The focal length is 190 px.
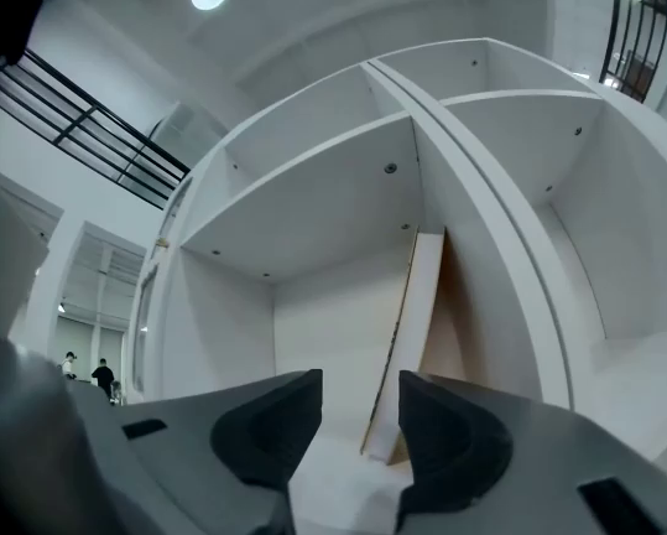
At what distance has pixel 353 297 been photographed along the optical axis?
1.212 feet

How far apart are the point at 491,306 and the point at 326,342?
317 mm

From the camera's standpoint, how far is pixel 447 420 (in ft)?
0.155

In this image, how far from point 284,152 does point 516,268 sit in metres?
0.556

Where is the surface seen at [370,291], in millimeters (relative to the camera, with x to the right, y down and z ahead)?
(72, 47, 356)

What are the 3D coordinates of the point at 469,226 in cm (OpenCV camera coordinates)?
(9.7, -3.1, 11.2)

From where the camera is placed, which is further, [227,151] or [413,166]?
[227,151]

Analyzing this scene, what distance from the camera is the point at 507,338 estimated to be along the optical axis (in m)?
0.082

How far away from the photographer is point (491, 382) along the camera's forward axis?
115 mm

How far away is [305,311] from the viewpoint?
41.4 cm

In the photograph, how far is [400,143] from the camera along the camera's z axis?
17.5 centimetres

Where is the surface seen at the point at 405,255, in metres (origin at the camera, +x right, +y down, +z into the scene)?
(0.139, -0.024, 0.345)

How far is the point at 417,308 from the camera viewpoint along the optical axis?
6.38 inches

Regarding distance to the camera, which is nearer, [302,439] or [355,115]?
[302,439]

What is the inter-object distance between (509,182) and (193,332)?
424 mm

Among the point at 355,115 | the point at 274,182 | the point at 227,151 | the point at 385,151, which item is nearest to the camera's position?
the point at 385,151

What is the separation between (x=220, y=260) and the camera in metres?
0.353

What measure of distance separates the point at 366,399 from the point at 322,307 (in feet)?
0.662

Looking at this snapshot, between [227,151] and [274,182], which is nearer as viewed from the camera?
[274,182]

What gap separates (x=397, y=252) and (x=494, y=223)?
0.274 metres

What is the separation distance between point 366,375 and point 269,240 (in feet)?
0.966

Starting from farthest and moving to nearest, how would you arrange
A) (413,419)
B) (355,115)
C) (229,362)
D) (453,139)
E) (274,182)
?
(355,115)
(229,362)
(274,182)
(453,139)
(413,419)

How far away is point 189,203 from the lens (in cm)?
32.6
